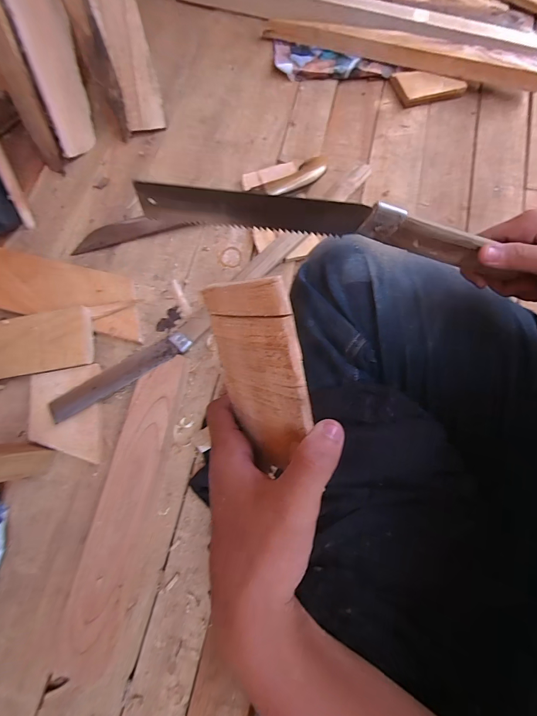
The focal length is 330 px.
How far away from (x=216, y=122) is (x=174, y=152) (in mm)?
96

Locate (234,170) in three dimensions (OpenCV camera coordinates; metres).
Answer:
(-0.059, -0.331, 0.589)

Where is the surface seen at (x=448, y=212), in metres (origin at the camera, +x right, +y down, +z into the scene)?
(0.306, -0.247, 0.566)

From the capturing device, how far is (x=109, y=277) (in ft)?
1.696

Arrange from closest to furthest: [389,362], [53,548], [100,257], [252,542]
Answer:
[252,542] → [389,362] → [53,548] → [100,257]

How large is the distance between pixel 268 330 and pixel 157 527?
0.378 metres

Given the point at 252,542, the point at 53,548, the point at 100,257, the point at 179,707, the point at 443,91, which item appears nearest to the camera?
the point at 252,542

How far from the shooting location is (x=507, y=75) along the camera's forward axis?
0.577 metres

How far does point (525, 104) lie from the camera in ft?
2.013

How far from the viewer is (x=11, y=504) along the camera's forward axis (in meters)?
0.432

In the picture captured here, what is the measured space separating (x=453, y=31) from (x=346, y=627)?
0.917 metres

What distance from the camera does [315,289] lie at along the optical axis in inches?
13.11

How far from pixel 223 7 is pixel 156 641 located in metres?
1.104

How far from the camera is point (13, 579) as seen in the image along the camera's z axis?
409 millimetres

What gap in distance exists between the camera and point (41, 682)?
1.226 ft

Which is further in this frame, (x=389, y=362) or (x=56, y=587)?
(x=56, y=587)

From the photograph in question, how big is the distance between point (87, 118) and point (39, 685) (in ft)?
2.693

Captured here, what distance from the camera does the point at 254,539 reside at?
161 millimetres

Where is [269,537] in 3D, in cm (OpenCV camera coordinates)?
(0.1, 8.5, 15.7)

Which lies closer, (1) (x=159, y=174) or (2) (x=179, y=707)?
(2) (x=179, y=707)

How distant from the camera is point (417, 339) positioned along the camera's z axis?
308mm

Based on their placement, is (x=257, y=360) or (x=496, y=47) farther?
(x=496, y=47)

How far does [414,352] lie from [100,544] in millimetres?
410
